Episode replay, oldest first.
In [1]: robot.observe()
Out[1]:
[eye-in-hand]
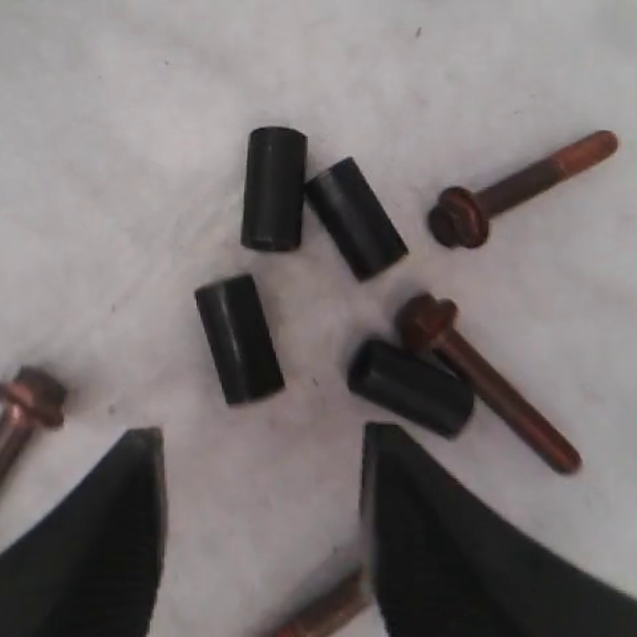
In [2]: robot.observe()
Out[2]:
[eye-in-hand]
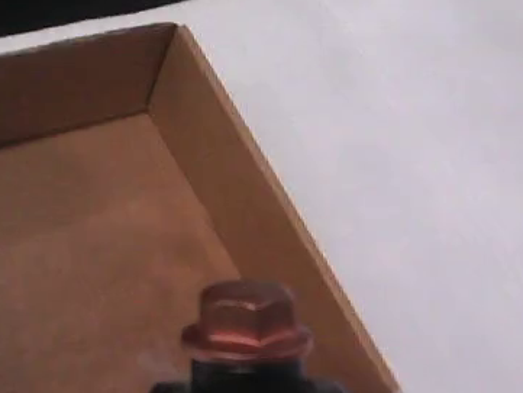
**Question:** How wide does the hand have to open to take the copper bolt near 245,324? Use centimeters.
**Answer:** 1.6 centimetres

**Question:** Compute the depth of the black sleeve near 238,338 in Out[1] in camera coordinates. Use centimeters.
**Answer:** 17.7 centimetres

